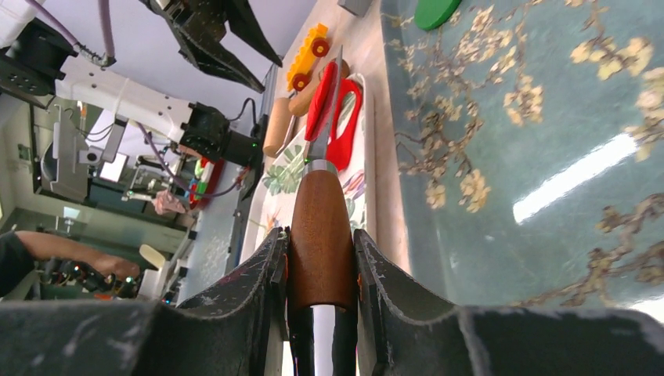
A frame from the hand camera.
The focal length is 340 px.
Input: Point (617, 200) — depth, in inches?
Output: The distance from the camera to point (617, 200) is 5.3 inches.
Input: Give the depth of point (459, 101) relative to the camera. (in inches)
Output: The estimated depth of point (459, 101) from the camera is 9.0 inches.
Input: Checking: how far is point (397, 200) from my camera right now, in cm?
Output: Point (397, 200) is at a depth of 26.0 centimetres.
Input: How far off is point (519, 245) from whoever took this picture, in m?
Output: The estimated depth of point (519, 245) from the camera is 0.162 metres.
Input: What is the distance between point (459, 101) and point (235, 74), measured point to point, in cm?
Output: From point (459, 101) to point (235, 74) it is 26.2 centimetres.
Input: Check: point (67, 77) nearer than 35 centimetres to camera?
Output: No.
